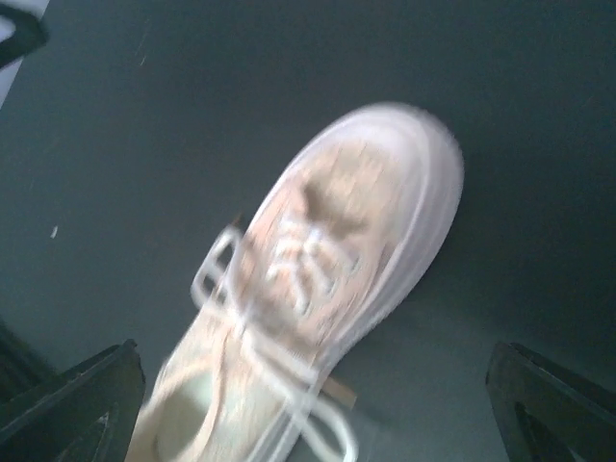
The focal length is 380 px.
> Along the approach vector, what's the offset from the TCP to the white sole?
Moving straight along its axis, the tool tip reaches the level of the white sole after 9.0 cm.
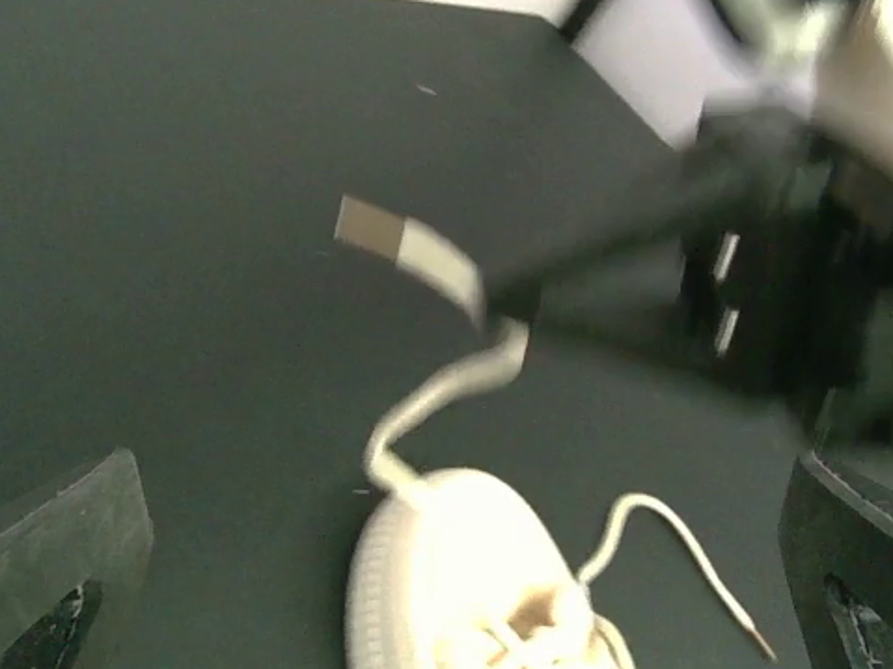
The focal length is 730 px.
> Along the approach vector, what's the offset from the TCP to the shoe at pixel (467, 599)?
Moving straight along its axis, the tool tip reaches the level of the shoe at pixel (467, 599) after 13.3 cm.
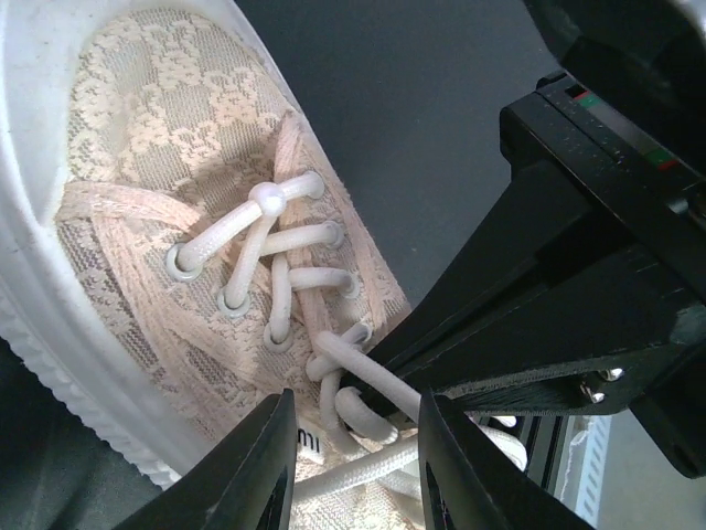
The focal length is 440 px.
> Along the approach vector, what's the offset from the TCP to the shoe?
Moving straight along its axis, the tool tip reaches the level of the shoe after 5.3 cm.
